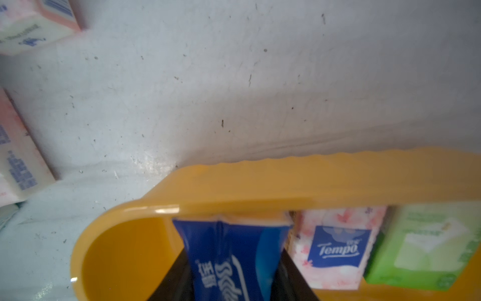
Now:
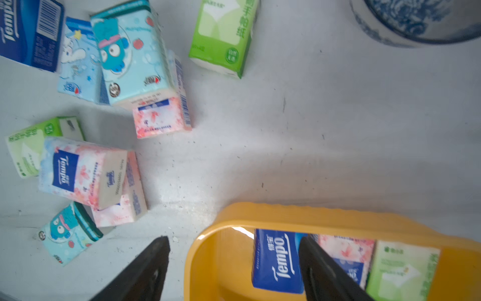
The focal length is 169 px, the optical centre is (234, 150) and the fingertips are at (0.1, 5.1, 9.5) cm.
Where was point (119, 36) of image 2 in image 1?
out of view
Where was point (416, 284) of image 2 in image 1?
[457, 246]
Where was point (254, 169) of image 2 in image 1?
[207, 98]
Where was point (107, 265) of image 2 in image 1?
[32, 255]
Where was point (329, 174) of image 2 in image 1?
[330, 95]
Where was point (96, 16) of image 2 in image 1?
out of view
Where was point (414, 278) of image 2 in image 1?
[455, 237]
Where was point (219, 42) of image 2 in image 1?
out of view
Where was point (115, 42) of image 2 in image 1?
out of view
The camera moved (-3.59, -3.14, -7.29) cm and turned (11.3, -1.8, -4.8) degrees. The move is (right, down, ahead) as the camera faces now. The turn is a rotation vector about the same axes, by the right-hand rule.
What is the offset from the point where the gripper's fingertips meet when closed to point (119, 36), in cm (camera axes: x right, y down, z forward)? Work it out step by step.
In image 1: out of view, so can't triangulate
Estimated depth ≈ 13.8 cm
Right of the camera ≈ -9.4 cm
Down from the camera ≈ -8.7 cm
From the fingertips = (right, down, depth) - fingertips = (-9.4, -8.7, 13.8) - (0.1, 5.1, 9.5) = (-9.5, -13.8, 4.3) cm
Between the fingers? no
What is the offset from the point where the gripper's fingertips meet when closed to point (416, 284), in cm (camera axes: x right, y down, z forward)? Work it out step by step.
In image 1: (457, 246)
Lens distortion: small
With the camera's turn undone = (457, 246) rotated by (-11.3, 1.8, 4.8) degrees = (500, 327)
Parallax in x = 500 - 416 = 84 px
Pixels from centre = 500 - 234 = 266 px
Depth = (focal length * move right - pixels from centre * move ahead) / parallax = (169 * (-3.59) - 266 * (-7.29)) / 84 = (-606.71 - (-1939.14)) / 84 = 1332.43 / 84 = 15.9 cm
Right of the camera ≈ 17.3 cm
Down from the camera ≈ 11.8 cm
From the fingertips = (right, down, depth) - fingertips = (17.3, 11.8, 15.9) - (0.1, 5.1, 9.5) = (17.2, 6.7, 6.4) cm
Between the fingers? no
